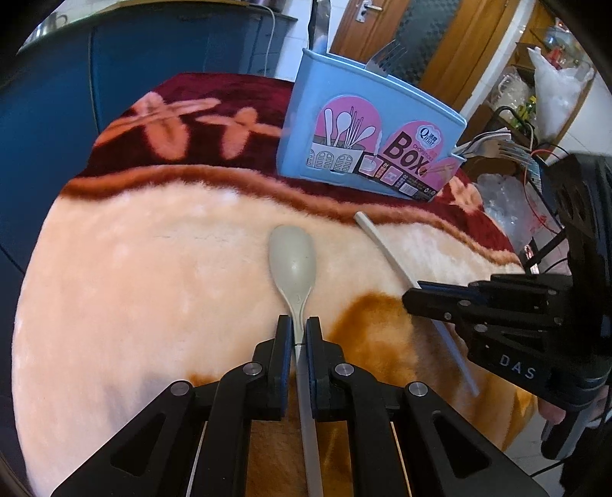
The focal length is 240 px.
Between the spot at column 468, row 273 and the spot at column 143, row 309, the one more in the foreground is the spot at column 143, row 309.
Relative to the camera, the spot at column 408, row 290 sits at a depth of 15 cm.
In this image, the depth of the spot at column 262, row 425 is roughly 9 cm.
